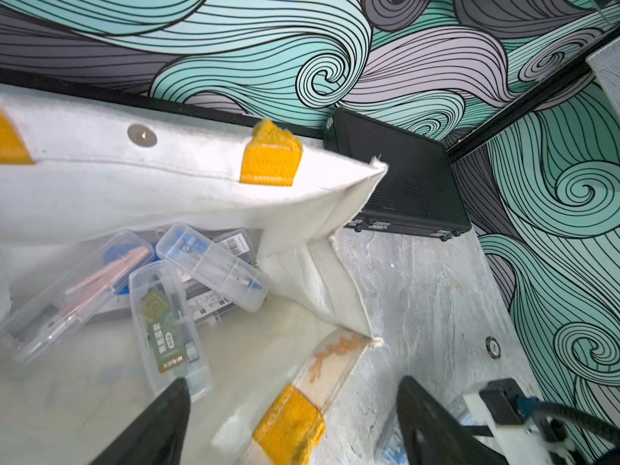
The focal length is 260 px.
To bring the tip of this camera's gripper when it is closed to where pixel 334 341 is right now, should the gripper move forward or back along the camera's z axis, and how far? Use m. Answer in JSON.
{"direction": "forward", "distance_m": 0.091}

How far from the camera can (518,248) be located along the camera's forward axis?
25.71 inches

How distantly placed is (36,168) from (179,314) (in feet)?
0.49

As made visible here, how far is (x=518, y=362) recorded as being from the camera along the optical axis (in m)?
0.57

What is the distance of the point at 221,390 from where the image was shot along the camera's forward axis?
205mm

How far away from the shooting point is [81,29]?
0.967ft

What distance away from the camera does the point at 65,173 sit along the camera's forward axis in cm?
12.7

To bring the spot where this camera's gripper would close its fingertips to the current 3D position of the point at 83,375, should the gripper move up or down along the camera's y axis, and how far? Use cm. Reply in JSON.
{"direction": "down", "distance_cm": 5.9}

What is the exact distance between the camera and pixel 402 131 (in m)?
0.54

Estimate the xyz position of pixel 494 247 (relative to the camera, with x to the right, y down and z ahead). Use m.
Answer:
(0.467, 0.035, 0.696)

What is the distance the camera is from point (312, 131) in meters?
0.53

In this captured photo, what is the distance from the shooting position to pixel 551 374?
608mm

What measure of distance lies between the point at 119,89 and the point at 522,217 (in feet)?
2.75

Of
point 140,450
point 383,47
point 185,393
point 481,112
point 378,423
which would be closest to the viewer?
point 140,450

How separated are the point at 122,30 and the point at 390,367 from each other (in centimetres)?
56.4

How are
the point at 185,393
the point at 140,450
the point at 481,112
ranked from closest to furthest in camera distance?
the point at 140,450, the point at 185,393, the point at 481,112

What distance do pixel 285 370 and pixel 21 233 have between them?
186mm

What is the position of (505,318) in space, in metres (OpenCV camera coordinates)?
(0.427, 0.178, 0.598)

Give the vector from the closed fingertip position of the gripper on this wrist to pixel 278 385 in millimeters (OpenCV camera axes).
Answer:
(-17, 51, 89)

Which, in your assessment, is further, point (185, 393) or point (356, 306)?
point (356, 306)

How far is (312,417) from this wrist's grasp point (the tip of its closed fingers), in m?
0.09

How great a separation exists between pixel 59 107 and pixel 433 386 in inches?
21.23

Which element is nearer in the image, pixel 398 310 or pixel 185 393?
pixel 185 393

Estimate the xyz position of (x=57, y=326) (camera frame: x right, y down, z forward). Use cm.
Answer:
(-21.6, 7.5, 20.7)

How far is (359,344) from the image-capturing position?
175 millimetres

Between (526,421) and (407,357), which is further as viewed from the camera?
(407,357)

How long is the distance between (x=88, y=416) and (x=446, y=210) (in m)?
0.58
